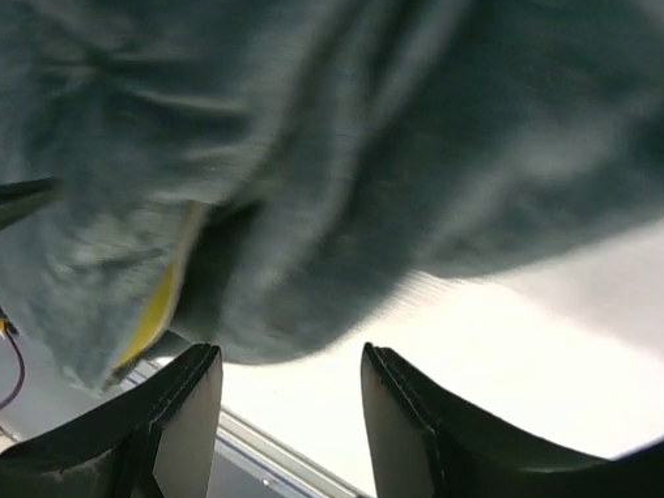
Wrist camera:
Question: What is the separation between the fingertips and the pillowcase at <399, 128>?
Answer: 3.7 inches

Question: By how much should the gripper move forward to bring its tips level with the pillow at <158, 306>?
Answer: 2.9 inches

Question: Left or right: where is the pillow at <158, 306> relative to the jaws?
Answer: left

